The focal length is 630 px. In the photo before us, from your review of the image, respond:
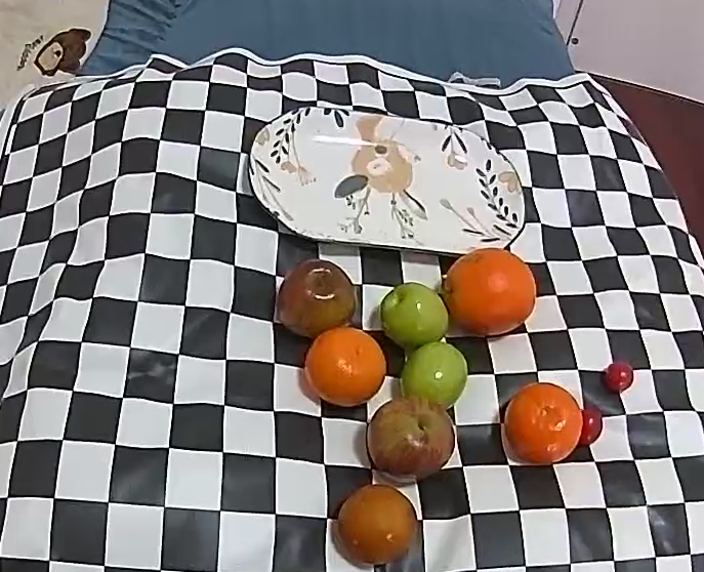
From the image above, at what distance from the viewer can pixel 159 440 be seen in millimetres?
408

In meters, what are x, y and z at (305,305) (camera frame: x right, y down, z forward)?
(-0.035, 0.015, 0.480)

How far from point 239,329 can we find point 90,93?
318 mm

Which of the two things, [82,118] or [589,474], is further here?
[82,118]

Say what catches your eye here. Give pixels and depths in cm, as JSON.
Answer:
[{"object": "cream bear-patterned pillow", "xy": [17, 15], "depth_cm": 120.2}, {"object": "fruits", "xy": [412, 437], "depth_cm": 42.8}, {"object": "checkered cloth", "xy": [160, 528], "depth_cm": 37.5}, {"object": "bed", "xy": [345, 6], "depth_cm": 139.1}, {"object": "flowered plate", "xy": [294, 185], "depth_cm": 57.5}]

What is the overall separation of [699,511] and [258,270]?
1.388 ft

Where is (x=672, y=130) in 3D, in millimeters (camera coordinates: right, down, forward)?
(1145, -591, 2006)

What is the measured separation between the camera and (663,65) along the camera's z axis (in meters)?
2.055

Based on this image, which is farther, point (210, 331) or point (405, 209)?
point (405, 209)

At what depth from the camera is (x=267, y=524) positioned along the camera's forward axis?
40.0 centimetres

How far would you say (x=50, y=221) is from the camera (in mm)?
536

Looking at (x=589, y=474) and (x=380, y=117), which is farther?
(x=380, y=117)

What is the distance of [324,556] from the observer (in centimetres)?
40.2

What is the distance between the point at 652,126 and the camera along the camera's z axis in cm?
199.0

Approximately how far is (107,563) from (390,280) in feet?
1.078

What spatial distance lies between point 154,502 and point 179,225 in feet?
0.757

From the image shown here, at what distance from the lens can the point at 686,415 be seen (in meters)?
0.499

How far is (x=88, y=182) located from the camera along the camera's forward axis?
1.764ft
